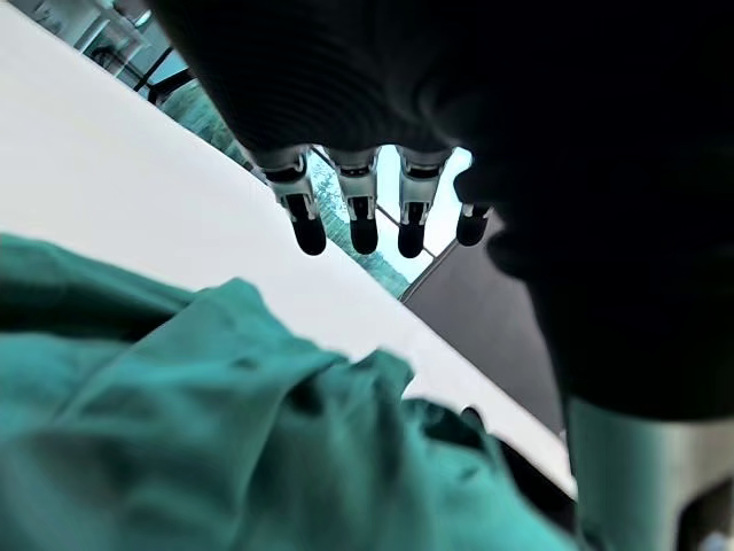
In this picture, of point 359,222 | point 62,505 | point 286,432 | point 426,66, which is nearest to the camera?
point 426,66

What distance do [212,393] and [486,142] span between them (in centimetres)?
11.5

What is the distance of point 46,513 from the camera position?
0.272 feet

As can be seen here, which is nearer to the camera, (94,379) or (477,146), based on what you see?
(477,146)

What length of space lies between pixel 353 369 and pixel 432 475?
0.056 m

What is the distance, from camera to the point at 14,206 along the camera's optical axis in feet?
0.771

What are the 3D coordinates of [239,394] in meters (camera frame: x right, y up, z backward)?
(-0.049, -0.038, -0.123)

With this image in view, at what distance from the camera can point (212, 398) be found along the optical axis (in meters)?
0.120

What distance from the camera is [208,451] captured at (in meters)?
0.106

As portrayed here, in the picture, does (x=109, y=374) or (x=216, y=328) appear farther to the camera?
(x=216, y=328)

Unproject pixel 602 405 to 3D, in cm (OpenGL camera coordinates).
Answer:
(5.5, -2.9, -8.5)

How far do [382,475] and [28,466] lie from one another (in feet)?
0.334

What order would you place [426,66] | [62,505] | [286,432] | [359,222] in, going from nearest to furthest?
[426,66], [62,505], [286,432], [359,222]

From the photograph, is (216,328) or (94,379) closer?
(94,379)

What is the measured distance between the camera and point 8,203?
0.233m

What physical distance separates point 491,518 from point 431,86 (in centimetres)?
15.3

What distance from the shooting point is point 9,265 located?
14.1 cm

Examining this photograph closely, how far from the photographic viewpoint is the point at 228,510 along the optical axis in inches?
3.92

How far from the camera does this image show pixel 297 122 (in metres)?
0.081

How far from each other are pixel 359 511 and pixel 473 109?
0.393 feet

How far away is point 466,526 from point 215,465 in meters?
0.094

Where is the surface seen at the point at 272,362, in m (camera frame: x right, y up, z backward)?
(-0.042, -0.031, -0.141)

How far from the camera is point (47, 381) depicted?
0.110m
